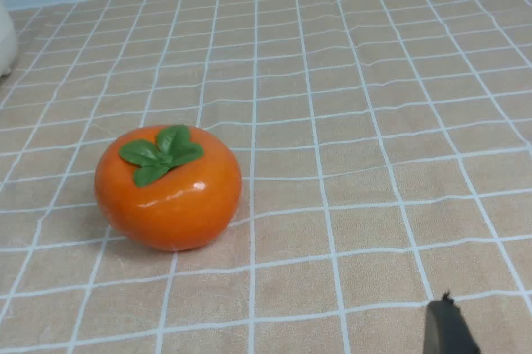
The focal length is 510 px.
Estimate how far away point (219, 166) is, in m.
0.293
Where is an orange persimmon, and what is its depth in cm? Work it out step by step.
Location: (168, 190)
Opposite edges: (95, 188), (241, 188)
Apparent size = 241 - 95 = 146 px
True size ≈ 8.2 cm
Distance = focal length × true size / apparent size = 510 × 8.2 / 146 = 28.6 cm
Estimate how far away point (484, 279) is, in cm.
27.7
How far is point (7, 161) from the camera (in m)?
0.413
